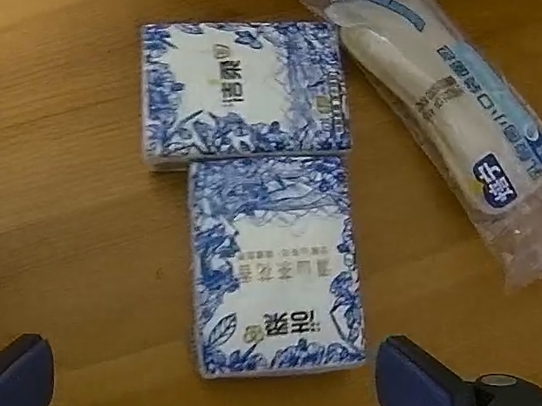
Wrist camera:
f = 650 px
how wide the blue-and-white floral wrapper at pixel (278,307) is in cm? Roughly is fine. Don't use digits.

four centimetres

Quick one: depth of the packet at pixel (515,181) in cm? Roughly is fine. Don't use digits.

eighteen centimetres

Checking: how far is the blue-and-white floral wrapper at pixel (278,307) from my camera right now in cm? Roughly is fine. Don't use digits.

seventeen centimetres

